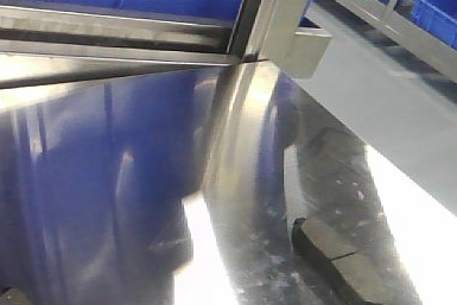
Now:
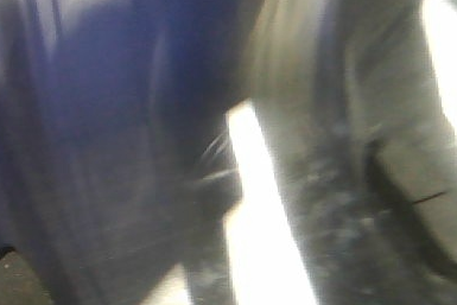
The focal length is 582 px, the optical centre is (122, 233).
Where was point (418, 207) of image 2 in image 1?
[333, 263]
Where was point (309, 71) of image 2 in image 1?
[245, 173]
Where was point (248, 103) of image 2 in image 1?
[200, 194]
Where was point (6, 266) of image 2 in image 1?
[9, 297]
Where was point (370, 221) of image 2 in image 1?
[298, 275]
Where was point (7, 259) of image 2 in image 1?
[10, 292]
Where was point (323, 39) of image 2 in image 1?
[255, 152]
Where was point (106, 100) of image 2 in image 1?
[87, 189]
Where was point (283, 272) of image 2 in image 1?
out of view
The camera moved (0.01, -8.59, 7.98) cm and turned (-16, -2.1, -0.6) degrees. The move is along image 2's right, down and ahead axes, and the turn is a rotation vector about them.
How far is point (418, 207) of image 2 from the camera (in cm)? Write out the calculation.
In image 1: (333, 263)
Lens distortion: small
With the camera's turn undone = (333, 263) rotated by (16, 2.1, 0.6) degrees = (364, 100)
Disparity in y = 100 - 207 = -107 px
Pixels from centre = 100 - 233 = -133 px
Depth = (focal length * move down - pixels from centre * move ahead) / disparity = (582 * (-8.59) - (-133) * 7.98) / (-107) = (-4999.38 - (-1061.34)) / (-107) = -3938.04 / (-107) = 36.8 cm
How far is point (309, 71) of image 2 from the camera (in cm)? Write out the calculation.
In image 1: (245, 173)
Lens distortion: small
With the camera's turn undone = (245, 173) rotated by (16, 2.1, 0.6) degrees = (279, -1)
Disparity in y = -1 - 71 = -72 px
Pixels from centre = -1 - 233 = -234 px
Depth = (focal length * move down - pixels from centre * move ahead) / disparity = (582 * (-8.59) - (-234) * 7.98) / (-72) = (-4999.38 - (-1867.32)) / (-72) = -3132.06 / (-72) = 43.5 cm
